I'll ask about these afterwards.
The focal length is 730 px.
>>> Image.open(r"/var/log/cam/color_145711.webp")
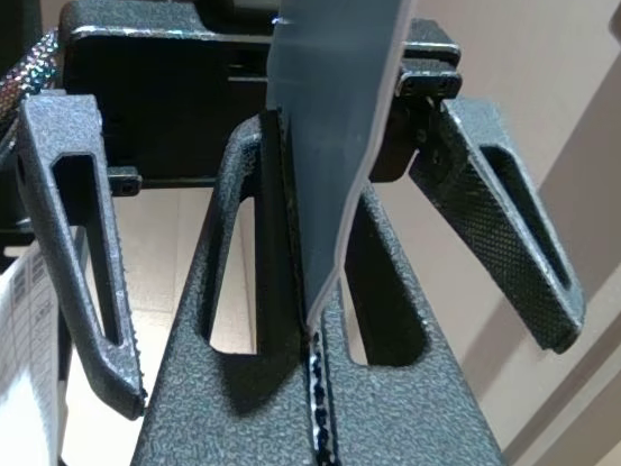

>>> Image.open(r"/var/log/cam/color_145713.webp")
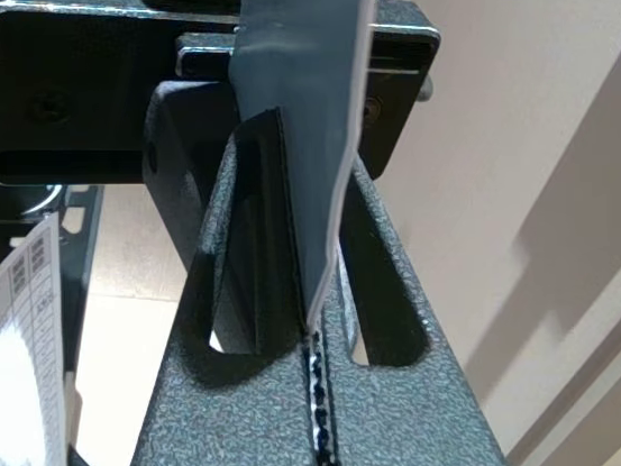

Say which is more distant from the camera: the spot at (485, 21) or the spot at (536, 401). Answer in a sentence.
From the camera's viewpoint, the farther of the spot at (485, 21) and the spot at (536, 401) is the spot at (485, 21).
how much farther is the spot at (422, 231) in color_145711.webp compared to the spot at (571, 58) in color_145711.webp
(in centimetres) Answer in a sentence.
The spot at (422, 231) in color_145711.webp sits deeper in the scene than the spot at (571, 58) in color_145711.webp, by 20.2cm.
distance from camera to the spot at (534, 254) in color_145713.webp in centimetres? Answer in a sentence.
Measured from the camera, the spot at (534, 254) in color_145713.webp is 41.6cm away.
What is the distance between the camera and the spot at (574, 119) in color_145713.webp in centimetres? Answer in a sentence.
The photo places the spot at (574, 119) in color_145713.webp at a depth of 38.3cm.
